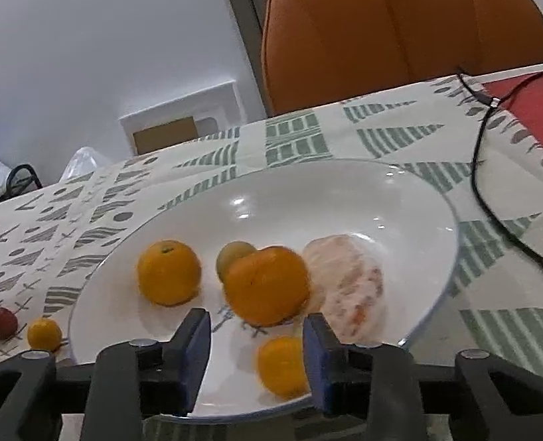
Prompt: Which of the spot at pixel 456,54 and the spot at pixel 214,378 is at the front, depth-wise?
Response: The spot at pixel 214,378.

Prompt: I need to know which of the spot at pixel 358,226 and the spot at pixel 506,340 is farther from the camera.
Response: The spot at pixel 358,226.

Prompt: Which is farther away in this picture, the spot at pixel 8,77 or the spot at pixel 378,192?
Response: The spot at pixel 8,77.

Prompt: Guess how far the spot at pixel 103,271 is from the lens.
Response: 295 millimetres.

